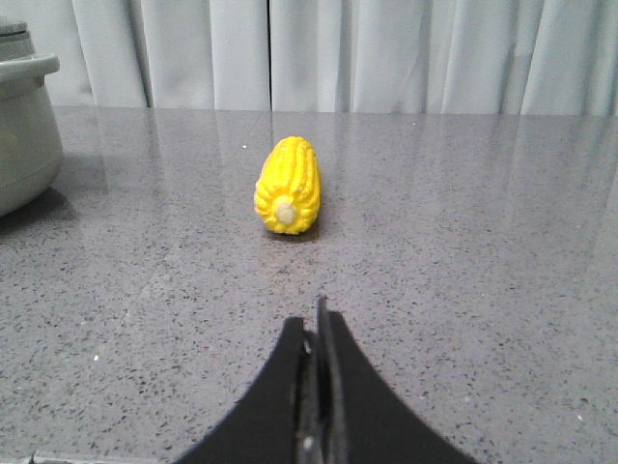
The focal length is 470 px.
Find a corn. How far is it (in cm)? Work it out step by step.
Location: (286, 198)
Opposite edges: (256, 185), (320, 185)
Size in the image = 320 - 256 = 64 px
Actual size: about 4.9 cm
Distance = focal length * actual size / size in the image = 470 * 4.9 / 64 = 36.0 cm
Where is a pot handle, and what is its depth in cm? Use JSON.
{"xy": [33, 65], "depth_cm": 32.3}
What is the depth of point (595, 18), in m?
0.677
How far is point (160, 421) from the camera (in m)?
0.203
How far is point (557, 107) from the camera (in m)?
0.738
